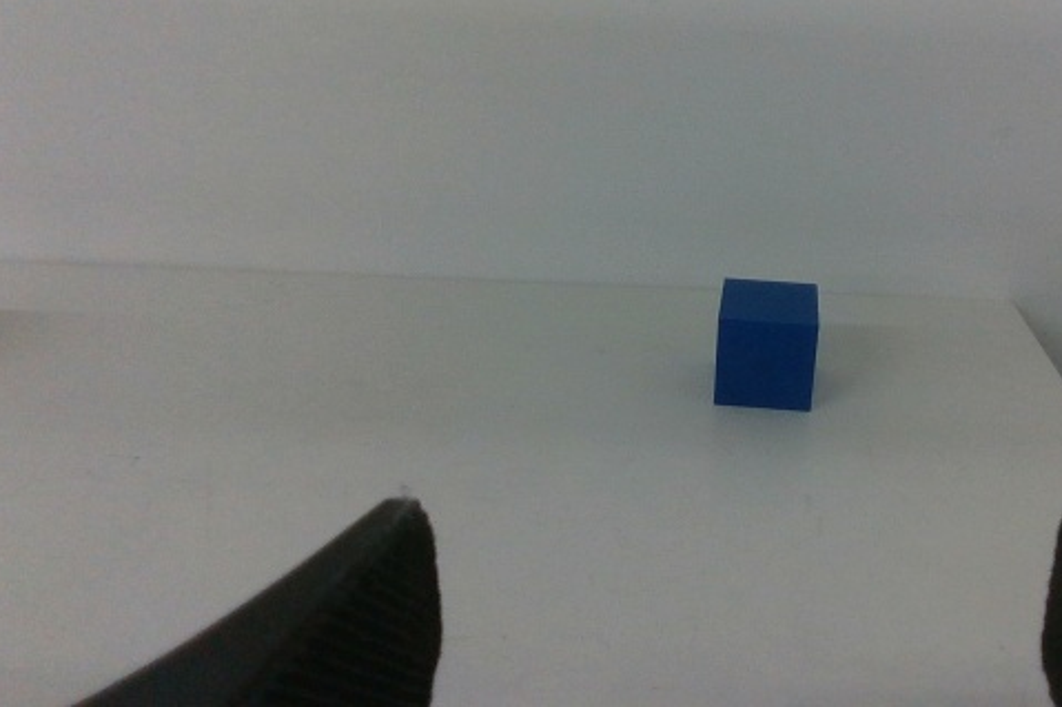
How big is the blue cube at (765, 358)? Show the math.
True span ≈ 6.6 cm
Edges: (762, 405), (771, 281)
Span in the image = √((771 - 762)² + (405 - 281)²) = 124 px
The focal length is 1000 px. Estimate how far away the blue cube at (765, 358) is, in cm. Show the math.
Depth = focal length · true span / span in the image = 1000 · 6.6 / 124 = 53.2 cm
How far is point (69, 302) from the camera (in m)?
0.604
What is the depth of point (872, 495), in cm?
45.3
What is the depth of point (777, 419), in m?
0.510
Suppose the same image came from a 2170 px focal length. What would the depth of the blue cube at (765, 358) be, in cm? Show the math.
Depth = focal length · true span / span in the image = 2170 · 6.6 / 124 = 115.5 cm
